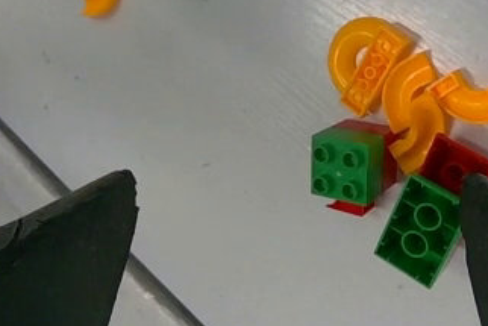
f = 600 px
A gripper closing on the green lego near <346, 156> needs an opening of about 35 mm.
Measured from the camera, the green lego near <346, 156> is 290 mm away.
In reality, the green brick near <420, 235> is 32 mm wide.
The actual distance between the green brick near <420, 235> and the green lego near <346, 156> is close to 51 mm.
